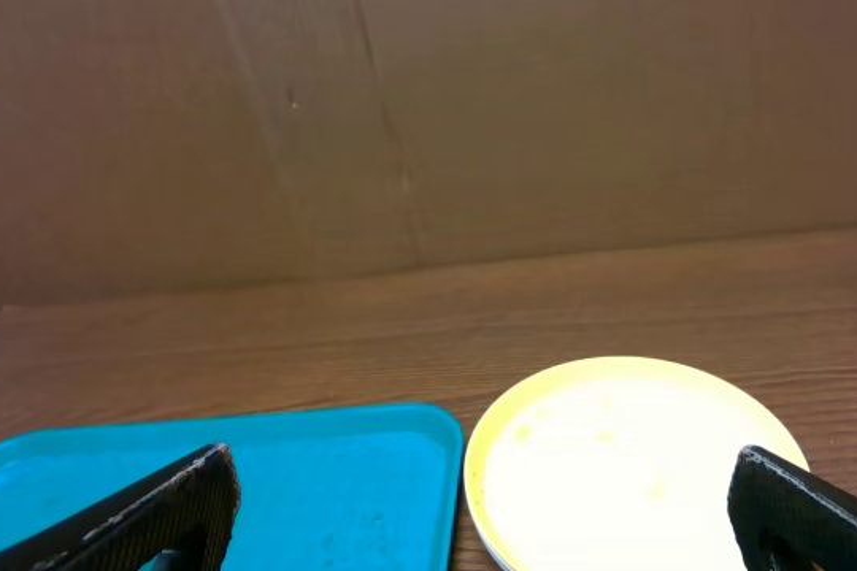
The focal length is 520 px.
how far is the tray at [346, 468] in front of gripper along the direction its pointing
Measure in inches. 7.8 in
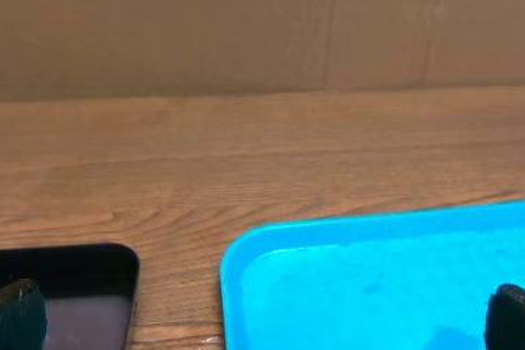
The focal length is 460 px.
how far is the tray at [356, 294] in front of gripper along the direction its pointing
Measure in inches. 6.5 in
